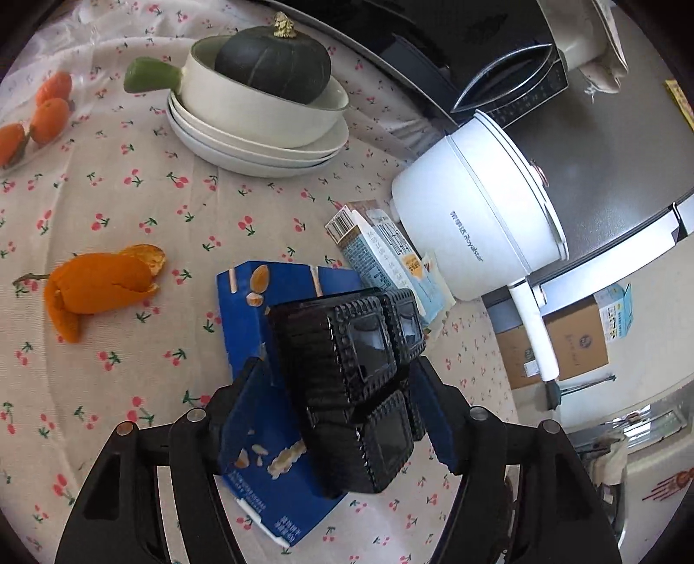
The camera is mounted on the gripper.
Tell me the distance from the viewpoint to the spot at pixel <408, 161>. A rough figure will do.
Relative to the camera, the spot at pixel <408, 161> sits at a depth of 437 mm.
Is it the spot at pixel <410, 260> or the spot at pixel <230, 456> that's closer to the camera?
Of the spot at pixel <410, 260> and the spot at pixel <230, 456>, the camera is closer to the spot at pixel <230, 456>.
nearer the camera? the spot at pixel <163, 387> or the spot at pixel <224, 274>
Checking the spot at pixel <163, 387> against the spot at pixel <224, 274>, the one with less depth is the spot at pixel <163, 387>.
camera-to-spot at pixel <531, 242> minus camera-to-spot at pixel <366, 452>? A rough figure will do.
Depth-wise, the spot at pixel <531, 242> exceeds the spot at pixel <366, 452> by 135 mm.
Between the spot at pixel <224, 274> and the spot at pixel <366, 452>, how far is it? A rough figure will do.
The segment joining the spot at pixel <366, 452> and the spot at pixel <224, 274> has a length of 123 mm.
